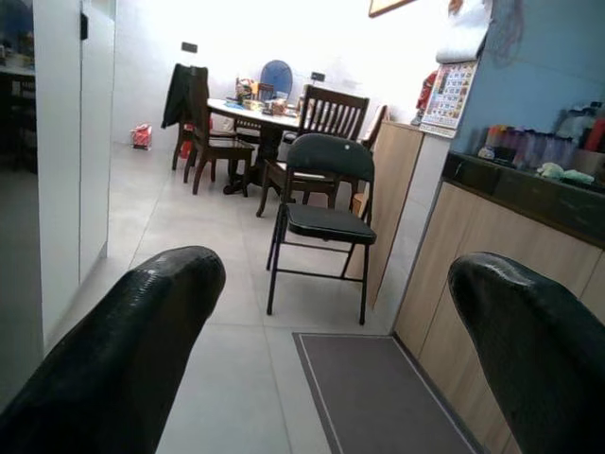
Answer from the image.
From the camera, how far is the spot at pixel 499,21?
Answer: About 1.234 metres from the camera.
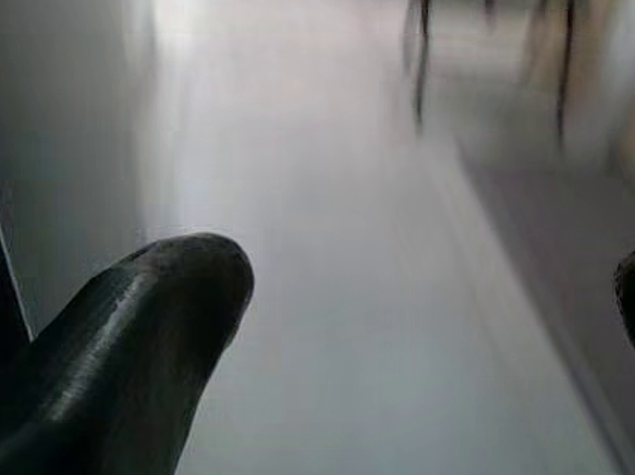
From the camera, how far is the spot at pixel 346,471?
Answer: About 0.877 metres from the camera.
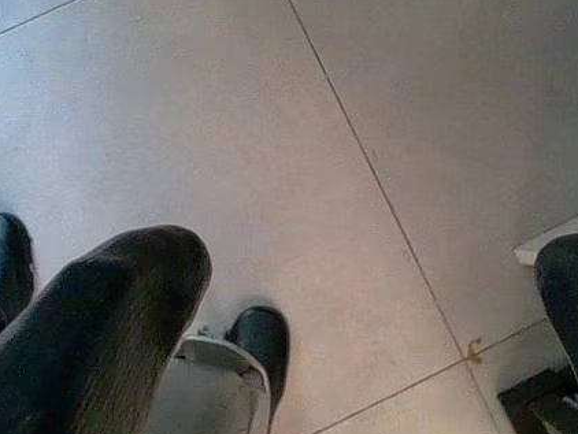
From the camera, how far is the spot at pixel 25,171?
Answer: About 0.675 metres from the camera.
